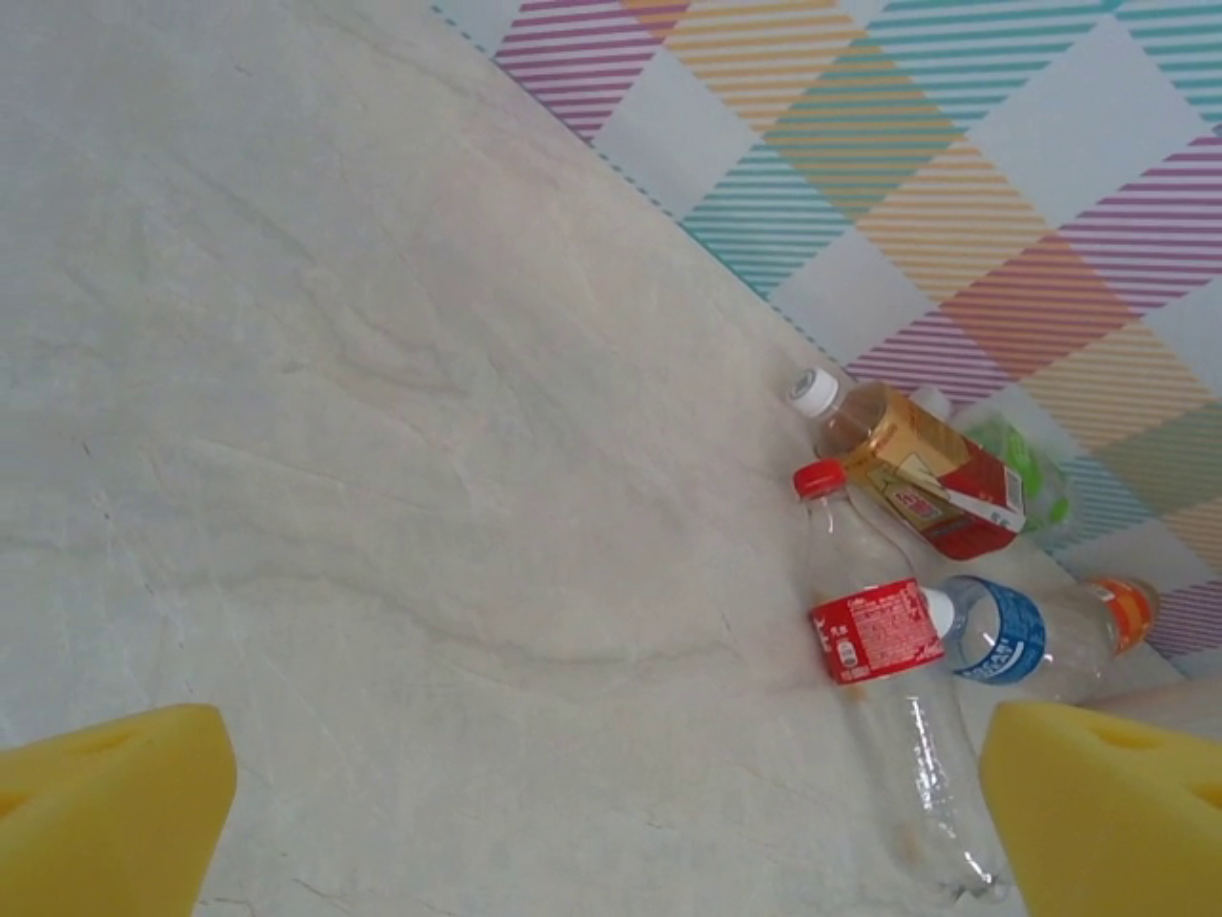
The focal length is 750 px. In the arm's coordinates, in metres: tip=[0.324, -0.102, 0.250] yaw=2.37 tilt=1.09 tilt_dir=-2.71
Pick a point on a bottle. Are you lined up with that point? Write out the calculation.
Bottle: pixel (881, 644)
Going straight down, the gripper lands at: (234, 836)
Offset right in the image ≈ 0.291 m
Offset up in the image ≈ 0.096 m
Image right, in the arm's axes = (cos(yaw), sin(yaw)) = (cos(2.37), sin(2.37)) = (-0.717, 0.697)
Image up, in the arm's axes = (-sin(yaw), cos(yaw)) = (-0.697, -0.717)
Move = offset right × image right + offset up × image up = 0.291 × (-0.717, 0.697) + 0.096 × (-0.697, -0.717) = (-0.276, 0.134) m
New position = tip + move = (0.324, -0.102) + (-0.276, 0.134) = (0.048, 0.032) m
Distance to move = √((-0.276)² + 0.134²) = 0.307 m
Lined up (within 0.02 m)? 0.307 ≥ 0.02, so no
